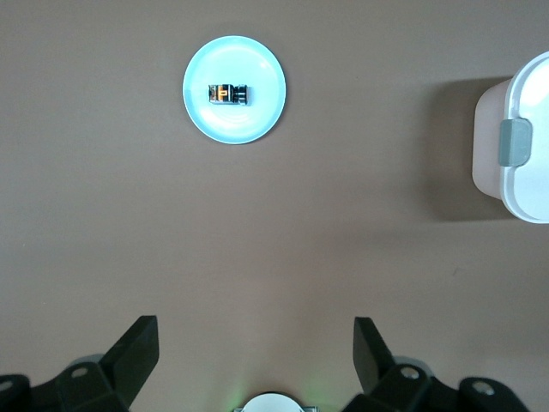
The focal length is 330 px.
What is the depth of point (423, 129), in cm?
60.5
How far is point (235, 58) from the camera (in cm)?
59.0
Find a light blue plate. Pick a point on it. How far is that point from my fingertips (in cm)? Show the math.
Where the fingertips would meet: at (256, 335), depth ≈ 16.4 cm
Light blue plate: at (235, 60), depth ≈ 59.1 cm
Forward = object depth - fingertip depth = 59.1 - 16.4 = 42.7 cm
Right of the fingertips ≈ -6.4 cm
Down from the fingertips ≈ -32.8 cm
Straight-line distance = √(forward² + right² + down²) = √(42.7² + (-6.4)² + (-32.8)²) = 54.2 cm
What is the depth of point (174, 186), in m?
0.646
